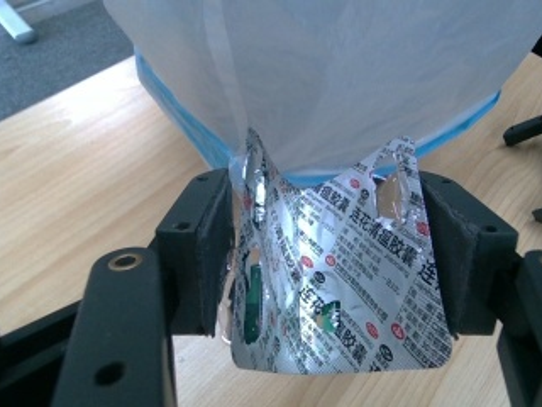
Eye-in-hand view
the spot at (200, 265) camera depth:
81 mm
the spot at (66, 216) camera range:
328 mm
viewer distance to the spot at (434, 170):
370 mm
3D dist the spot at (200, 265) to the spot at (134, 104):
359 mm
